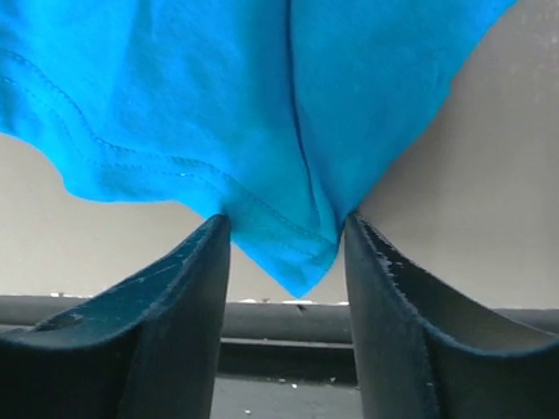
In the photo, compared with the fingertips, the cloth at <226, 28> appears higher.
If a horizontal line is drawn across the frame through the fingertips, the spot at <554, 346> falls below it.
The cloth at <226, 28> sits 6cm from the gripper's fingertips.
